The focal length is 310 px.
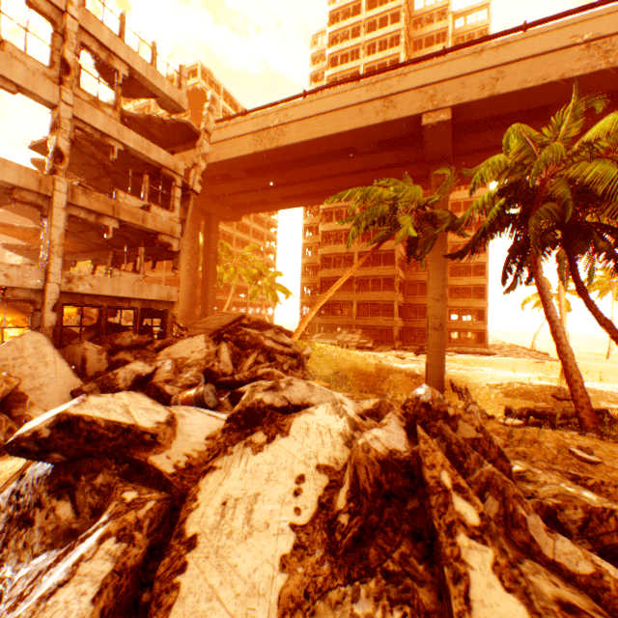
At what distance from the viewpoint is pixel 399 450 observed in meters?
2.83

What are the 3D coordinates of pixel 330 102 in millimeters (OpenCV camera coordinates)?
(1495, -14188, 21266)

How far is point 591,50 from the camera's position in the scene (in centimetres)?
1548

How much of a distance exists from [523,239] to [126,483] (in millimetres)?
16117

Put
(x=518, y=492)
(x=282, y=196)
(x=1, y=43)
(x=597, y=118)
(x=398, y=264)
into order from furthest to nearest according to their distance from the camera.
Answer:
(x=398, y=264), (x=282, y=196), (x=597, y=118), (x=1, y=43), (x=518, y=492)

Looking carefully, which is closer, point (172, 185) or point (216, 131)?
point (172, 185)

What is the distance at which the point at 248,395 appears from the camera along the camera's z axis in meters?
3.83

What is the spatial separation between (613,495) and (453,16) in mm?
62859

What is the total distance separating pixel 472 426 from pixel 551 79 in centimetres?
2137

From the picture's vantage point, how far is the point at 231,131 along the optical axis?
24.9 metres

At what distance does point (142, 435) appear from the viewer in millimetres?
3842

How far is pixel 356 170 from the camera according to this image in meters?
26.4

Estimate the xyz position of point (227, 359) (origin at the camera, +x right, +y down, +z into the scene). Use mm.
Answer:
(-2548, 1583, 9648)

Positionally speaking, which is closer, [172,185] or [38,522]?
[38,522]

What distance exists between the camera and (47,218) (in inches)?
395

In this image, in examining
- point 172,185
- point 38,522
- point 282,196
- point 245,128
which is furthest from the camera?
point 282,196

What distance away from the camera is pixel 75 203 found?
10.6 m

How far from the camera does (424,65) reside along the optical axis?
18.7 meters

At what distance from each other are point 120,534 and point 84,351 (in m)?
8.77

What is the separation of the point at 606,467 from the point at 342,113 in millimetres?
22587

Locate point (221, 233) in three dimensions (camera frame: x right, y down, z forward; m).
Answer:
(-15.00, -13.01, 53.03)

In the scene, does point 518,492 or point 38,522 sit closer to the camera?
point 518,492

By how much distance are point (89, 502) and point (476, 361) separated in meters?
30.6
